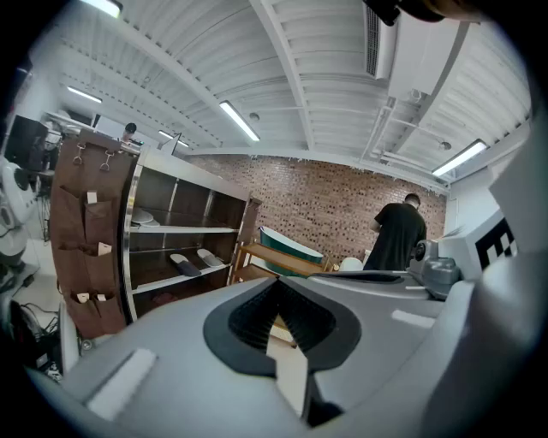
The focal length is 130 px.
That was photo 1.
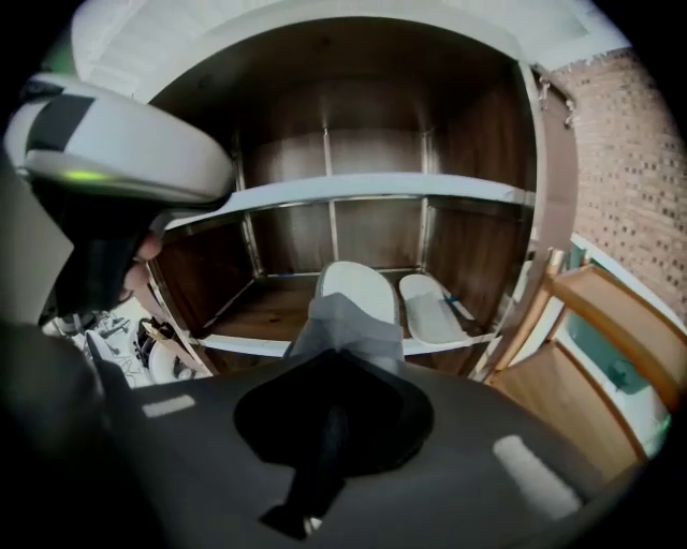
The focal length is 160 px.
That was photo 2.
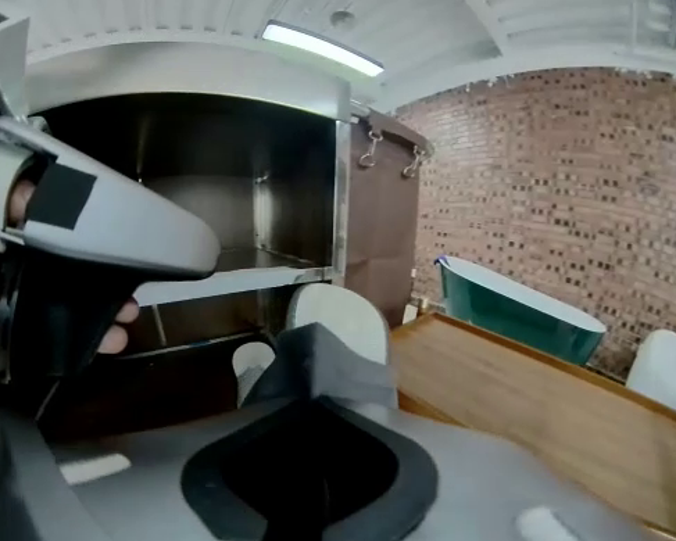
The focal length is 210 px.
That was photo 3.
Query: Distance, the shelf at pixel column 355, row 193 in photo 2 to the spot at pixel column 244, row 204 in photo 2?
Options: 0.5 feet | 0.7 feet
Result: 0.5 feet
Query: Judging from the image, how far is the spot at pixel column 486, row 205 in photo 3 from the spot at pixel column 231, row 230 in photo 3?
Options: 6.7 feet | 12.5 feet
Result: 6.7 feet
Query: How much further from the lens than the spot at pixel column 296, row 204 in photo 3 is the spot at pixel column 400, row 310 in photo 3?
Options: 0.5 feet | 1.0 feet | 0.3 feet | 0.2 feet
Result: 0.3 feet
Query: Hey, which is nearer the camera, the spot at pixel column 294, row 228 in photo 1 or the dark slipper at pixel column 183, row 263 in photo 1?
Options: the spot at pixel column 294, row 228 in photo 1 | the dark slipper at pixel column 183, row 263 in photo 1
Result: the dark slipper at pixel column 183, row 263 in photo 1
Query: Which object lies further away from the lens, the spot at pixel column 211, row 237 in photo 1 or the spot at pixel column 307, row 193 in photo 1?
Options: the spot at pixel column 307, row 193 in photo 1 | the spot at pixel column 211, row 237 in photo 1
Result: the spot at pixel column 307, row 193 in photo 1
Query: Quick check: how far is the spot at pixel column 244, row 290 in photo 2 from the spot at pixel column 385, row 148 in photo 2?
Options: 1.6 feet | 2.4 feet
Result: 2.4 feet
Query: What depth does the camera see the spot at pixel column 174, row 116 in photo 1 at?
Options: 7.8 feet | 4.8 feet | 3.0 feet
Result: 7.8 feet
